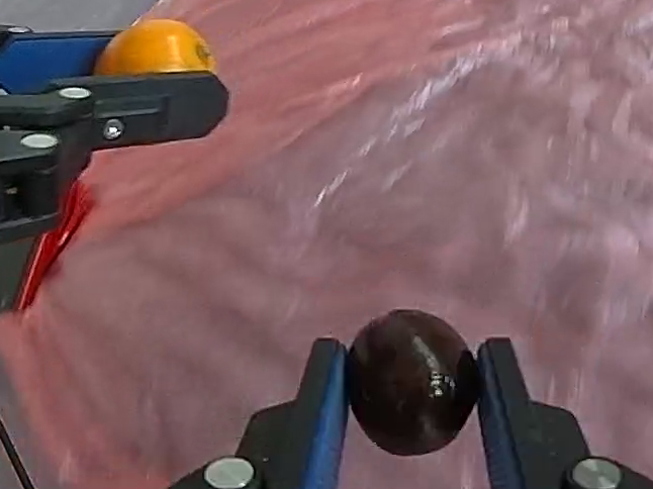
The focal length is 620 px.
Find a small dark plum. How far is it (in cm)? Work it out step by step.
Pixel: (408, 372)
Edges: (412, 310), (412, 455)
Span in pixels = 455 - 310 = 145 px
Real span: about 2.6 cm
Depth = focal length * real span / span in pixels = 620 * 2.6 / 145 = 11.1 cm
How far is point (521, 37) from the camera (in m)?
0.319
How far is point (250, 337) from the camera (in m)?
0.242
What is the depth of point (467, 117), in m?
0.293
